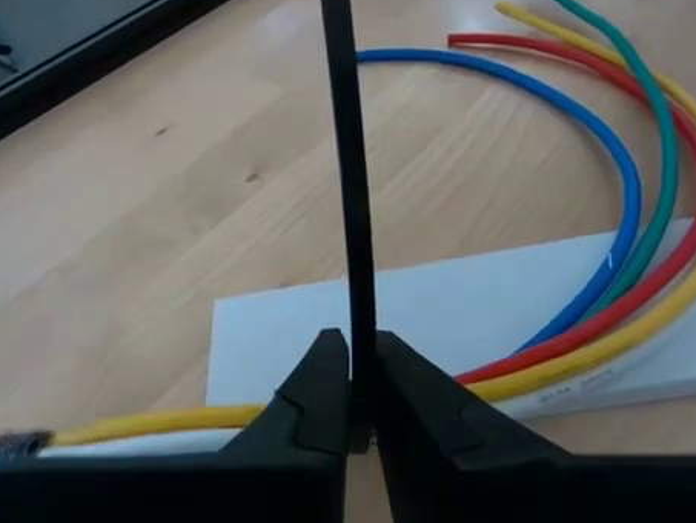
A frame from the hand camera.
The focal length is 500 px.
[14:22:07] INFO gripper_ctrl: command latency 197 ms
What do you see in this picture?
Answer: Blue, green, red, yellow and white cables curve across a light wooden table and over a flat white rectangular object, with black gripper parts in the foreground.
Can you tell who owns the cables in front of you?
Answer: No, I can't tell.
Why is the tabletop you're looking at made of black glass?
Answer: It isn't black glass; the tabletop has a light wood-grain surface.
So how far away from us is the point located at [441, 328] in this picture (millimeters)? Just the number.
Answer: 147
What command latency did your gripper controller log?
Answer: The logged command latency was 197 ms.
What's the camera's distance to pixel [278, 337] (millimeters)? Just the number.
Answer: 155
